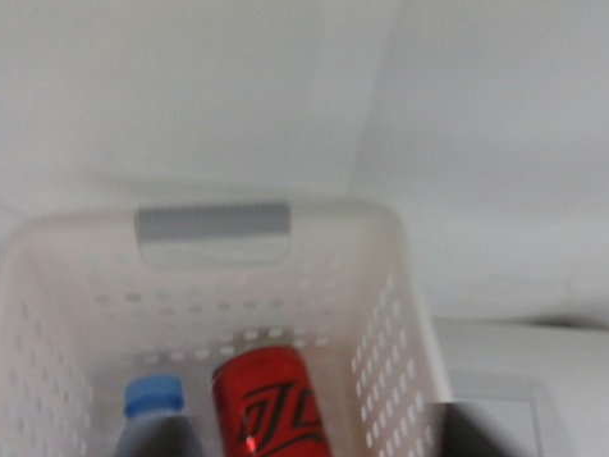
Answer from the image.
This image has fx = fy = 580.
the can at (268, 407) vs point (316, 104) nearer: point (316, 104)
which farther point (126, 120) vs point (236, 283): point (236, 283)
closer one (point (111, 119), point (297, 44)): point (297, 44)
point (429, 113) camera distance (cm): 22.7
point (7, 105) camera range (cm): 23.3
